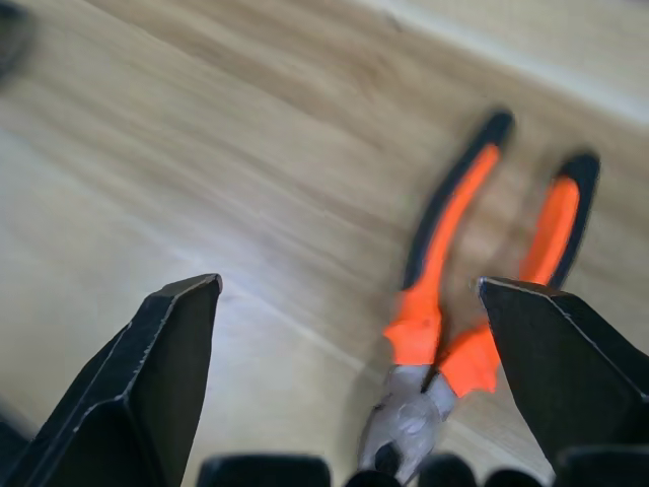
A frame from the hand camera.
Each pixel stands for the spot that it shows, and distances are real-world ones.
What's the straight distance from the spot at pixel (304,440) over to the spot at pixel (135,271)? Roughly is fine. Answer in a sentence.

It's about 10 cm.

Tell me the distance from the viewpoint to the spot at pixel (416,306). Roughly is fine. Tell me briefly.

About 15 cm from the camera.

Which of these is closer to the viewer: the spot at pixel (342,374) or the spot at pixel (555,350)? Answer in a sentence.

The closer one is the spot at pixel (555,350).

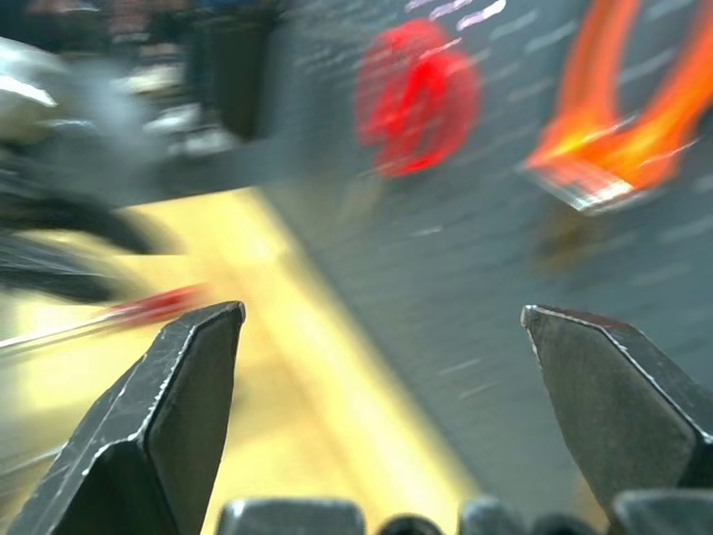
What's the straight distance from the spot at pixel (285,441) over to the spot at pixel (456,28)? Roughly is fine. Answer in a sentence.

It's about 31 cm.

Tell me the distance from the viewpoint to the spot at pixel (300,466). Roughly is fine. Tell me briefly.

About 33 cm from the camera.

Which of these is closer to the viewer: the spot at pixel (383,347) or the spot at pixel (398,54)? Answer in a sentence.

The closer one is the spot at pixel (398,54).

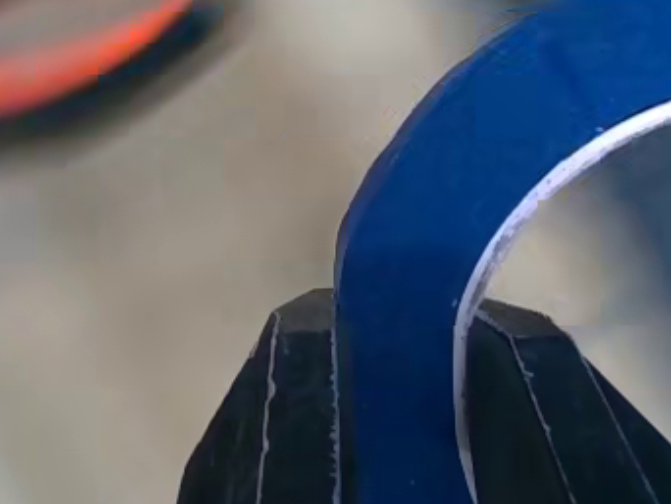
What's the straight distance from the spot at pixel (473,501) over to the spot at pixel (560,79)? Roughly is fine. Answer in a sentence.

It's about 5 cm.

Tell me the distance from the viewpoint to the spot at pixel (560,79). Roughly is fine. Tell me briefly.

About 10 cm from the camera.

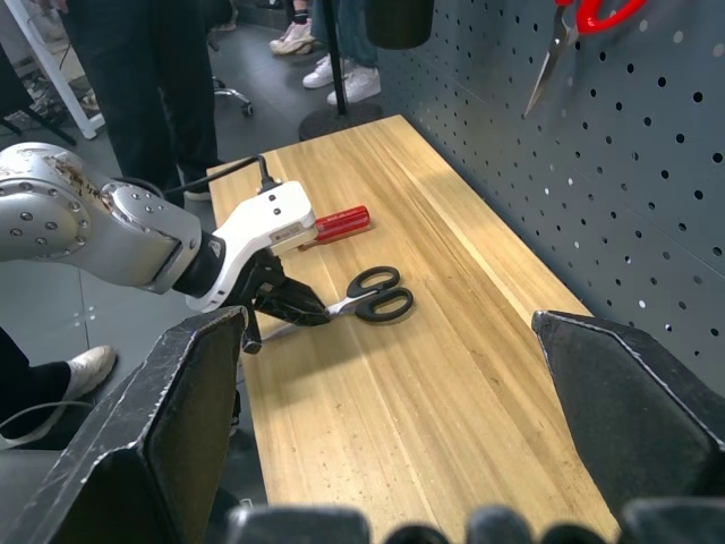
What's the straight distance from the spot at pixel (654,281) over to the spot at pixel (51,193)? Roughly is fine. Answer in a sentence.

It's about 38 cm.

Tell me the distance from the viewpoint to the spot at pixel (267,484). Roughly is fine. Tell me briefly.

About 29 cm from the camera.

